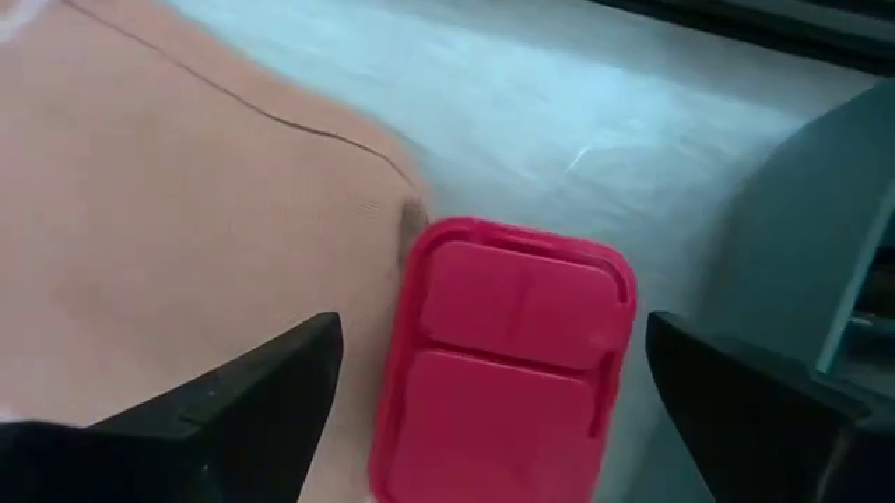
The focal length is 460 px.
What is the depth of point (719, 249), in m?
0.18
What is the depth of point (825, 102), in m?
0.17
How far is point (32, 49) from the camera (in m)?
0.15
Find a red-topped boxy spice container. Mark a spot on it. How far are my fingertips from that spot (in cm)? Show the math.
Where the fingertips would meet: pixel (498, 329), depth ≈ 10.9 cm
Red-topped boxy spice container: pixel (499, 366), depth ≈ 9.8 cm
Forward = object depth − fingertip depth = 9.8 − 10.9 = -1.1 cm
Right of the fingertips ≈ -0.1 cm
Down from the fingertips ≈ 0.6 cm
Straight-line distance = √(forward² + right² + down²) = √((-1.1)² + (-0.1)² + 0.6²) = 1.3 cm
